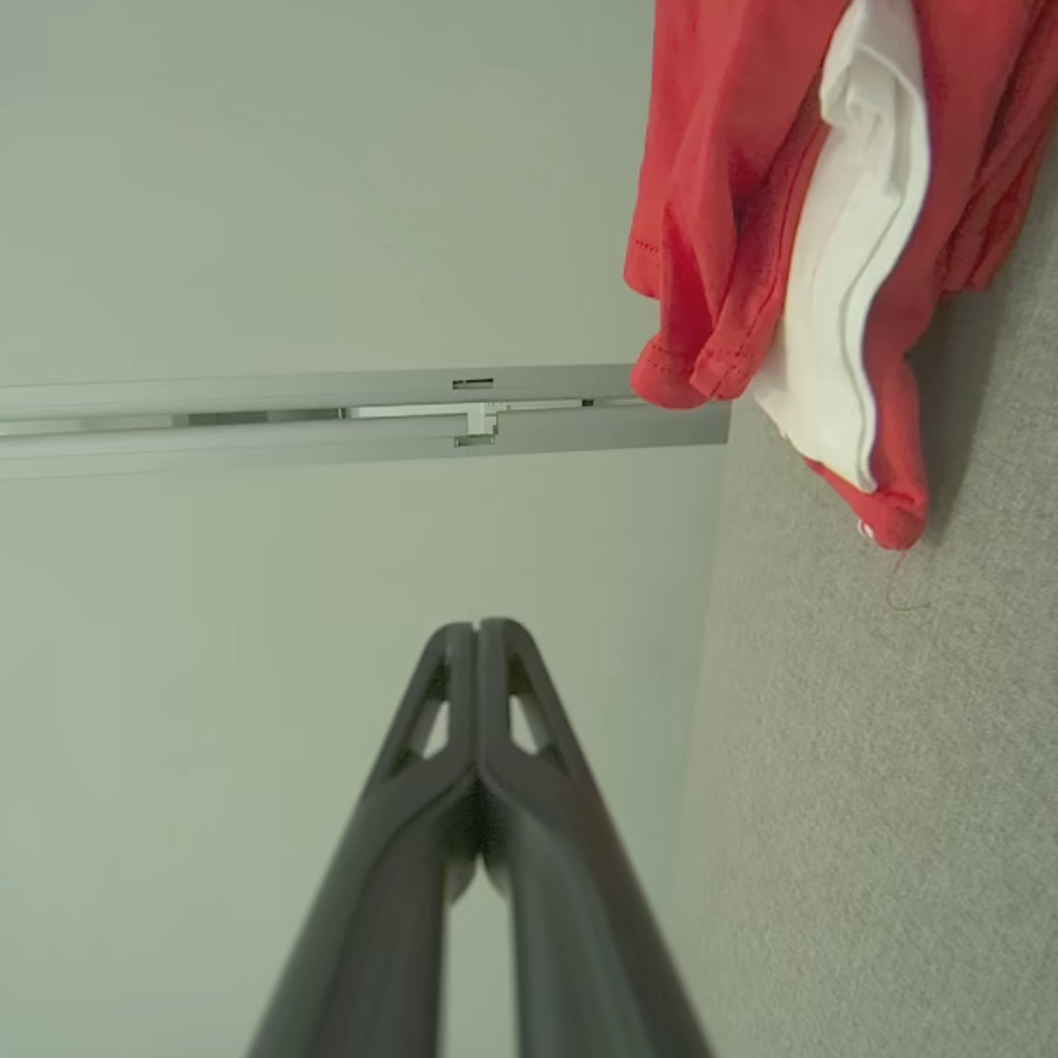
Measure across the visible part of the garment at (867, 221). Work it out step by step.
Real span ≈ 2.5 cm
Edges: (800, 210), (909, 229)
Span in pixels = √((909 − 800)² + (229 − 210)²) = 111 px
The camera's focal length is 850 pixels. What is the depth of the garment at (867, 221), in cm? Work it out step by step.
Distance = focal length × real span / span in pixels = 850 × 2.5 / 111 = 19.1 cm
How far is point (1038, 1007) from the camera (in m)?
0.164
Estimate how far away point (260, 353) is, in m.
0.562
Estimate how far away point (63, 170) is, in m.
0.508
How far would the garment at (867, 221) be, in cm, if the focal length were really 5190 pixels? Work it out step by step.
Distance = focal length × real span / span in pixels = 5190 × 2.5 / 111 = 116.9 cm
